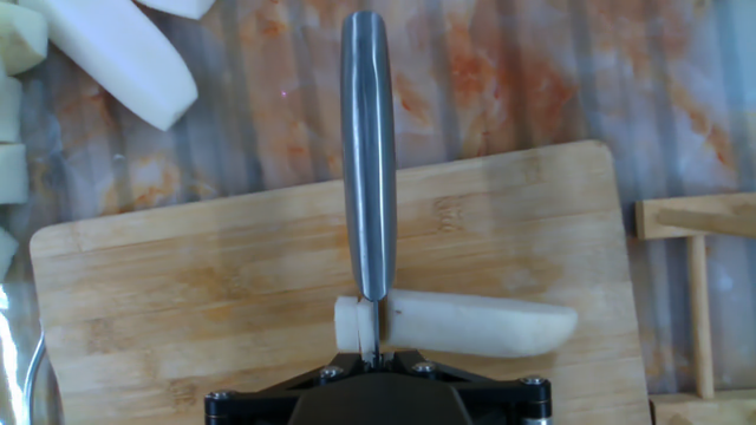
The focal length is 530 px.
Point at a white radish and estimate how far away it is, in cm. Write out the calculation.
Pixel: (487, 326)
Edges: (387, 316), (571, 335)
Span in the image = √((571 - 387)² + (335 - 316)²) = 185 px
Actual span ≈ 9.7 cm
Distance = focal length · actual span / span in the image = 530 · 9.7 / 185 = 27.8 cm
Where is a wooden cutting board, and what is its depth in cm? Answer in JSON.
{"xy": [190, 289], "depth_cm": 30.9}
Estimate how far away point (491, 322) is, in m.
0.276
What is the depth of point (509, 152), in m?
0.297
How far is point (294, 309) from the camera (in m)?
0.305
